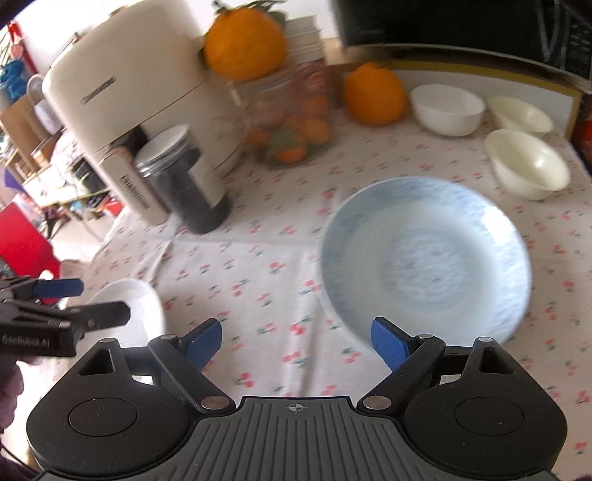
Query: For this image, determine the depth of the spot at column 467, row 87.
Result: About 34.2 cm.
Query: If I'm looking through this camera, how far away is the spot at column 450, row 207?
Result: About 23.7 cm.
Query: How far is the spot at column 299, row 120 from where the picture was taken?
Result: About 33.2 cm.
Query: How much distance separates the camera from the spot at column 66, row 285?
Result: About 18.5 cm.
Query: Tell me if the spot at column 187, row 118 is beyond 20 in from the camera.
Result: No.
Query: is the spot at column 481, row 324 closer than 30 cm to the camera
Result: Yes.
